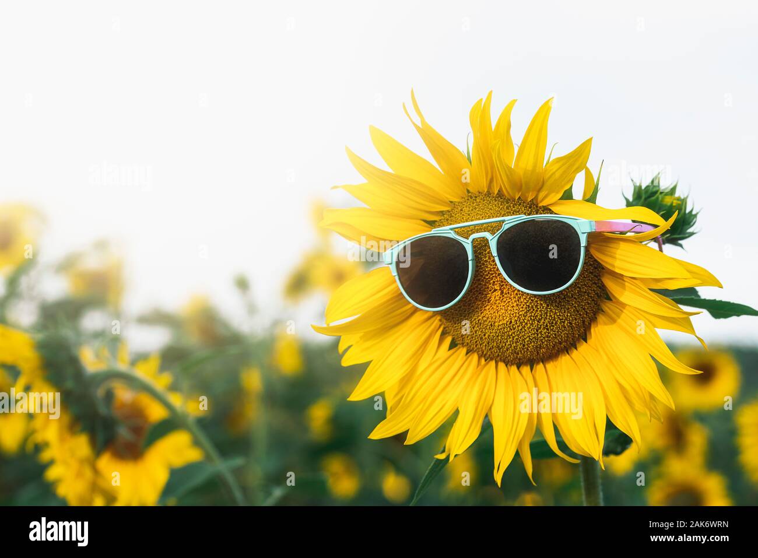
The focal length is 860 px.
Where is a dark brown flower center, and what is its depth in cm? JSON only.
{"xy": [511, 306], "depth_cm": 57.4}
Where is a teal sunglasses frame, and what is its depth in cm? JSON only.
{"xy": [492, 242], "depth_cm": 56.3}
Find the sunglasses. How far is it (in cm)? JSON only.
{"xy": [511, 249], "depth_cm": 56.3}
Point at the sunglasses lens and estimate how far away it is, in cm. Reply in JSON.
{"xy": [540, 254], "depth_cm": 55.5}
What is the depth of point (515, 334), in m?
0.573
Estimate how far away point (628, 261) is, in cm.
54.0
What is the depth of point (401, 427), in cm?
57.7
